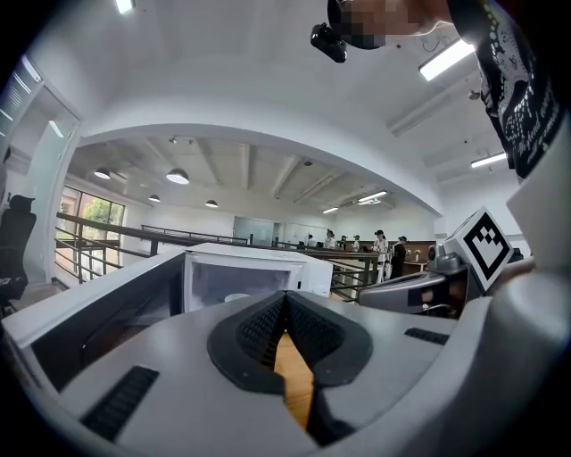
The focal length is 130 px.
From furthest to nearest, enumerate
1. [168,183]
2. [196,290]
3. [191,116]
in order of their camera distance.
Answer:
[168,183] → [191,116] → [196,290]

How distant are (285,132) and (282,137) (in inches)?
3.66

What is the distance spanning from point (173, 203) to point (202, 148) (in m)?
2.451

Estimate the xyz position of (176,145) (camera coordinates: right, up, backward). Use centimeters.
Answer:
(-294.1, 221.9, -268.6)

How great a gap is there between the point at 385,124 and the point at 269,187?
13.373 ft

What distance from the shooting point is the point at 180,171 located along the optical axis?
2.243 m

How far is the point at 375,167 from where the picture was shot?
1.681m

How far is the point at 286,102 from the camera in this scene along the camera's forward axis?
4.449 ft

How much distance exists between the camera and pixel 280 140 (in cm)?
131.0

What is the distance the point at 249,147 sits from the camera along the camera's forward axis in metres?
3.249

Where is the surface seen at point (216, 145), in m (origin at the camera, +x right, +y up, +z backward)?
(-1.912, 2.254, -3.148)

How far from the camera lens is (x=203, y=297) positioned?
1.398ft

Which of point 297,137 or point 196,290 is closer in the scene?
point 196,290

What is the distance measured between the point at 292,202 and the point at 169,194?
4681 millimetres

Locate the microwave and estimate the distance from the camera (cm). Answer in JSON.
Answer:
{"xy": [246, 273], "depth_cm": 59.3}

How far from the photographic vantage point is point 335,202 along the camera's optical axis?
4949 millimetres

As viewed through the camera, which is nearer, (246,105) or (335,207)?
(246,105)

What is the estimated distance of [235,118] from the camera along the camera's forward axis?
1149mm
